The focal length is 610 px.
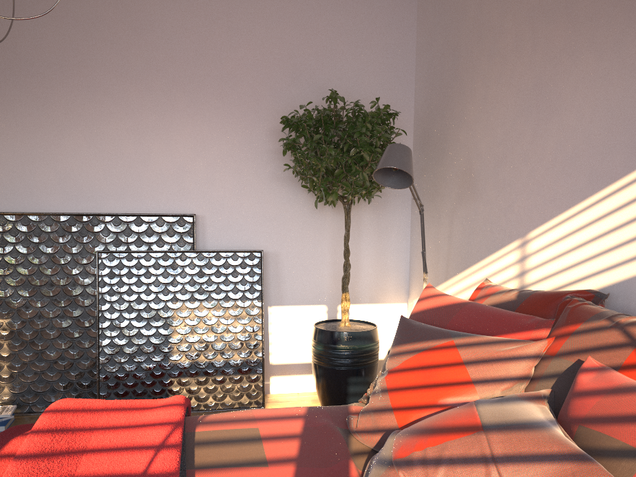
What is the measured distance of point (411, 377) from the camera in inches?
80.7

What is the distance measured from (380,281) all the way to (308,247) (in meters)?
0.58

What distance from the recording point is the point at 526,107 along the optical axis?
2854 mm

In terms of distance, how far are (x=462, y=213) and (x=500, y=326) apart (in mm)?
1420

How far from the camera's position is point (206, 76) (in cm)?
398

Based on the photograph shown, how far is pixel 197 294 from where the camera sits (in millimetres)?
3856

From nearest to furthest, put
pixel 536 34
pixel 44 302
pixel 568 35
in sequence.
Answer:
pixel 568 35 → pixel 536 34 → pixel 44 302

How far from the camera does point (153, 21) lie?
153 inches

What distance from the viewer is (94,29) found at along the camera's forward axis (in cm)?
383

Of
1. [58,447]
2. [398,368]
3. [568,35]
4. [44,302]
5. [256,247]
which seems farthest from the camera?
[256,247]

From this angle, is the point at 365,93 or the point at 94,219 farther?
the point at 365,93

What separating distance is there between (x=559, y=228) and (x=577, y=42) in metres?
0.76

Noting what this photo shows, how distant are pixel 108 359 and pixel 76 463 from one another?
2.09 metres

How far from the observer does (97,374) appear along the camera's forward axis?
369 cm

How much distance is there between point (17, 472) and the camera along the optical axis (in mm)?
1513

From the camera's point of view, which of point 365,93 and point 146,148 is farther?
point 365,93

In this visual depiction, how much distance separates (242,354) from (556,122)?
7.63ft

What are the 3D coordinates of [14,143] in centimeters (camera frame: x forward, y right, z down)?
(377, -185, -58)

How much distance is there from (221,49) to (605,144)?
8.33 ft

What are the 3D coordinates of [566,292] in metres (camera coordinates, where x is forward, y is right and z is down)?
(2.25, 0.93, 0.20)

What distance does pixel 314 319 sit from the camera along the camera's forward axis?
423 centimetres

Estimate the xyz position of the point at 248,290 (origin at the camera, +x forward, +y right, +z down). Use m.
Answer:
(3.93, -0.45, 0.33)

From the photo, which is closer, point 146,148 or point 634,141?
point 634,141
